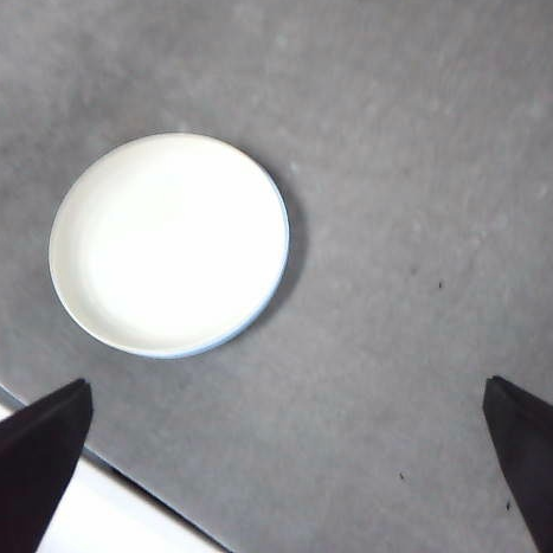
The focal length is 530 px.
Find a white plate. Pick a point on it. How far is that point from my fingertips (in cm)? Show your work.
Where the fingertips would meet: at (292, 395), depth ≈ 12.3 cm
White plate: at (168, 239), depth ≈ 47.6 cm
Ahead = object depth − fingertip depth = 47.6 − 12.3 = 35.3 cm
Right of the fingertips ≈ -10.7 cm
Down from the fingertips ≈ -5.4 cm
Distance = √(ahead² + right² + down²) = √(35.3² + (-10.7)² + (-5.4)²) = 37.3 cm
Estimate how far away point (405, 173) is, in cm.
47.4
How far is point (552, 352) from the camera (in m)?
0.41
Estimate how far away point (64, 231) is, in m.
0.47
